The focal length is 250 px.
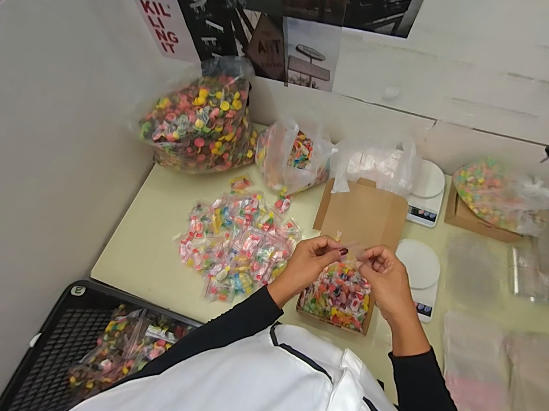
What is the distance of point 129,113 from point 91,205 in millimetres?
267

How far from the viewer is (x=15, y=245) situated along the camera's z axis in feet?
1.861

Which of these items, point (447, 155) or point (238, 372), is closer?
point (238, 372)

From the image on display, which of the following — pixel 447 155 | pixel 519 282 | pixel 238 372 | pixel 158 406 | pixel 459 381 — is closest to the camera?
pixel 158 406

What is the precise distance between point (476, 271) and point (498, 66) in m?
0.468

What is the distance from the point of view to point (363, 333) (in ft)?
1.837

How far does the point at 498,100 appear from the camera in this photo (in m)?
0.488

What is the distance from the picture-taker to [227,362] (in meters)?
0.289

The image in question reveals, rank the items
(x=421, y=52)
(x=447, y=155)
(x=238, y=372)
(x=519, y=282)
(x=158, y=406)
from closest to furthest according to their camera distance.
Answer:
(x=158, y=406)
(x=238, y=372)
(x=421, y=52)
(x=519, y=282)
(x=447, y=155)

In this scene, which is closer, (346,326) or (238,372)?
(238,372)

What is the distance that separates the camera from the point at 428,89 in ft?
1.712

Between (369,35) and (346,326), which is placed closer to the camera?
(369,35)

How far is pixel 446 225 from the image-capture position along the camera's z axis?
668 millimetres

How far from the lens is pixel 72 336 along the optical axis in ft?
2.248

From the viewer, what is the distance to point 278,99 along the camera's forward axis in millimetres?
755

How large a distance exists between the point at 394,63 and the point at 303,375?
0.561 metres

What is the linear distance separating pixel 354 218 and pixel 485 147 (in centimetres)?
37.9

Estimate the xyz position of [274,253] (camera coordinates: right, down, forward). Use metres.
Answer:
(0.002, 0.123, 0.641)

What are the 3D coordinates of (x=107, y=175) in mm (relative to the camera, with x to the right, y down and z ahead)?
(-456, -82, 710)

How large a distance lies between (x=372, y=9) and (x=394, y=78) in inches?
5.97

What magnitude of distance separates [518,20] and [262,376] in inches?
23.50

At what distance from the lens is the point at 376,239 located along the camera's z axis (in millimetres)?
671

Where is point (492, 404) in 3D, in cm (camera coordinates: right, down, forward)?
(45.6, 41.4, 51.1)
